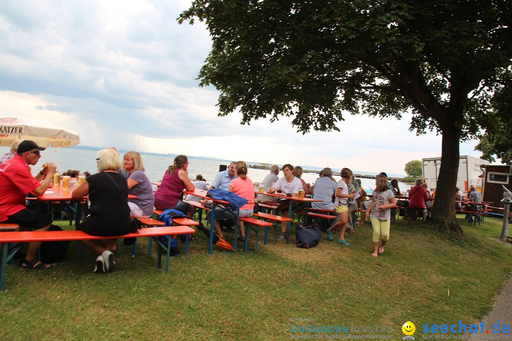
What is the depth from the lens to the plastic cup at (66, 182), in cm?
512.1
